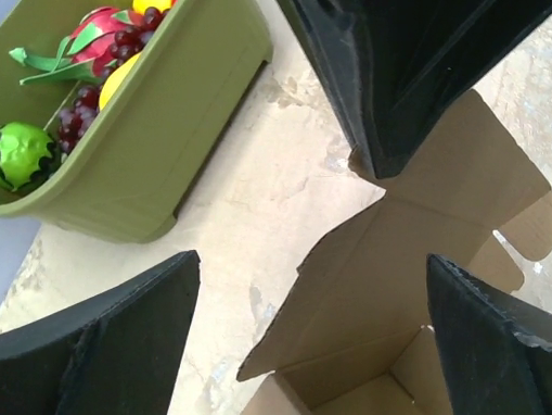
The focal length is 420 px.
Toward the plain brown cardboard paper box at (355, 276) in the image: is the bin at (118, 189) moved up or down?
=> down
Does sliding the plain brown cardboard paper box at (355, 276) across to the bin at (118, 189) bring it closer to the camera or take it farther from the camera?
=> farther
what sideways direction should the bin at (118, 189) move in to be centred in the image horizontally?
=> right
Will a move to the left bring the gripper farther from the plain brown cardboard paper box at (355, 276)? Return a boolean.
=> True
